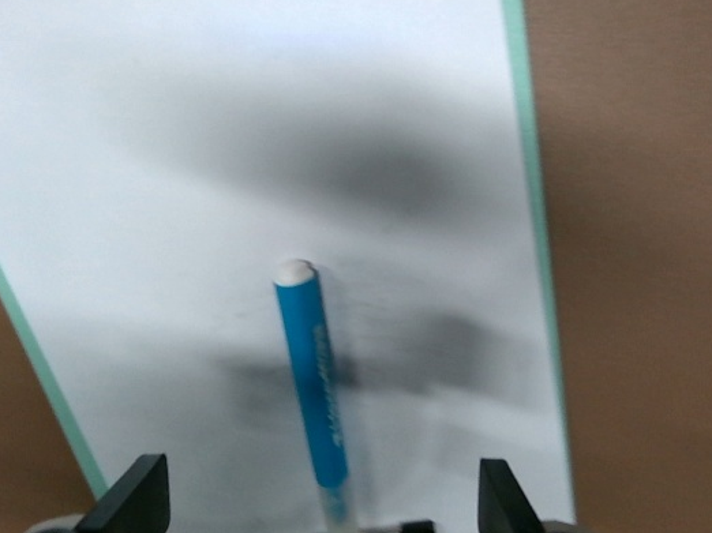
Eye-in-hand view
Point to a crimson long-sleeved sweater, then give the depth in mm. I can't tell, because I don't see any crimson long-sleeved sweater.
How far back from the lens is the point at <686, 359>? About 207 millimetres from the camera.
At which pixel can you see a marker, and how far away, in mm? <313, 386>, 208 millimetres
